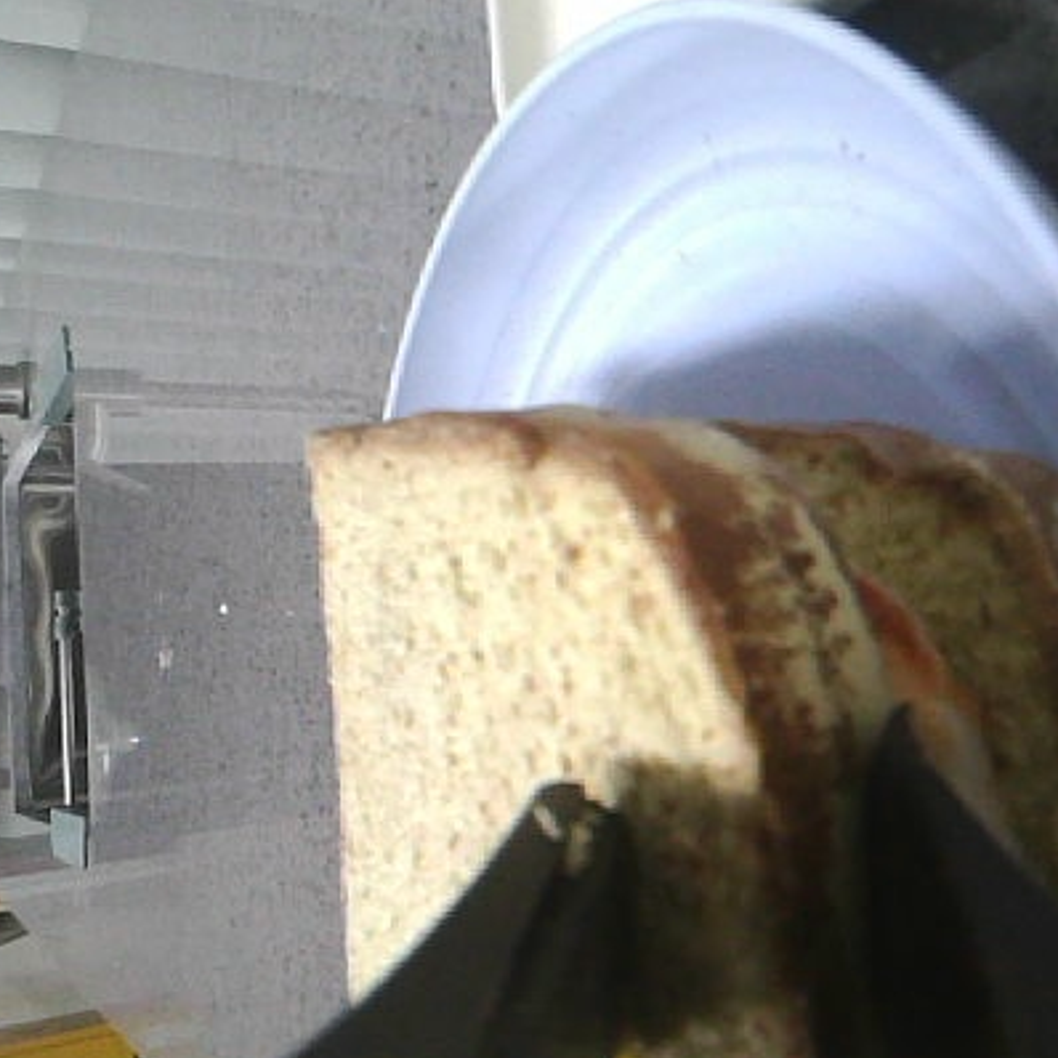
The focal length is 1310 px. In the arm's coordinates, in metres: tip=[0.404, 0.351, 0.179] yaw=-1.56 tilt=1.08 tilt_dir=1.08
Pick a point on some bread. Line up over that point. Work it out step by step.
Bread: at (607, 604)
Spot straight below the gripper: (748, 873)
Offset right in the image ~ 0.000 m
Offset up in the image ~ 0.024 m
Image right, in the arm's axes = (cos(yaw), sin(yaw)) = (cos(-1.56), sin(-1.56)) = (0.011, -1.000)
Image up, in the arm's axes = (-sin(yaw), cos(yaw)) = (1.000, 0.011)
Move = offset right * image right + offset up * image up = 0.000 * (0.011, -1.000) + 0.024 * (1.000, 0.011) = (0.024, 0.000) m
New position = tip + move = (0.404, 0.351) + (0.024, 0.000) = (0.428, 0.351) m
Length of the move = sqrt(0.024**2 + 0.000**2) = 0.024 m
Lined up already (within 0.02 m)? 0.024 >= 0.02, so no
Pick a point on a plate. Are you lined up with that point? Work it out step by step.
Plate: at (732, 213)
Spot straight below the gripper: (748, 873)
Offset right in the image ~ -0.061 m
Offset up in the image ~ 0.084 m
Image right, in the arm's axes = (cos(yaw), sin(yaw)) = (cos(-1.56), sin(-1.56)) = (0.011, -1.000)
Image up, in the arm's axes = (-sin(yaw), cos(yaw)) = (1.000, 0.011)
Move = offset right * image right + offset up * image up = -0.061 * (0.011, -1.000) + 0.084 * (1.000, 0.011) = (0.083, 0.062) m
New position = tip + move = (0.404, 0.351) + (0.083, 0.062) = (0.487, 0.413) m
Length of the move = sqrt(0.083**2 + 0.062**2) = 0.104 m
Lined up (within 0.02 m)? 0.104 >= 0.02, so no
